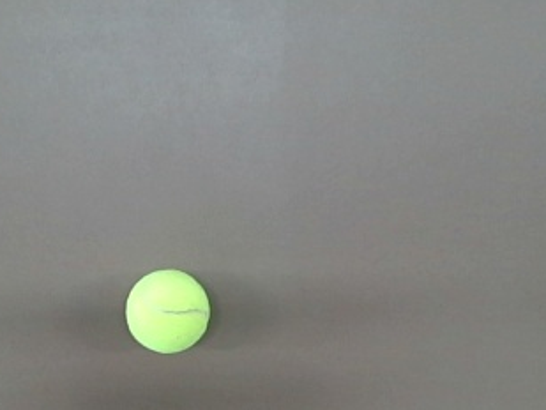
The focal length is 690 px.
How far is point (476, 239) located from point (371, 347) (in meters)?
0.115

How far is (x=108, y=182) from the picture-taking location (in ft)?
1.674

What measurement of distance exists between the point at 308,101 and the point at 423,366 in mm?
228

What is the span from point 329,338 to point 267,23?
242 mm

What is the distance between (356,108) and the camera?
0.523 m

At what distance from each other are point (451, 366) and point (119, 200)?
11.56 inches

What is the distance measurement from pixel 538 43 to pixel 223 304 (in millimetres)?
299

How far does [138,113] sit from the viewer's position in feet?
1.661

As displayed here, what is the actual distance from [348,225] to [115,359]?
0.211 meters

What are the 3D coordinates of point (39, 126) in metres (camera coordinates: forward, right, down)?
(0.499, -0.172, -0.058)

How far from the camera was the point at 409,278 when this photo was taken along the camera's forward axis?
0.542 meters

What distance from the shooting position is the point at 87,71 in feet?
1.636

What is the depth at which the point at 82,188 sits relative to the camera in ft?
1.667

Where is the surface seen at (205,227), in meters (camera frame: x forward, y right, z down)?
(0.523, -0.052, 0.018)

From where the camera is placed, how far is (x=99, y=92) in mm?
501

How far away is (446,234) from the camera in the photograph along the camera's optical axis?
1.774ft

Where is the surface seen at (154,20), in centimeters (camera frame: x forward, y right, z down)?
(50.1, -8.6, -13.1)

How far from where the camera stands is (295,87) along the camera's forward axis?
517 millimetres
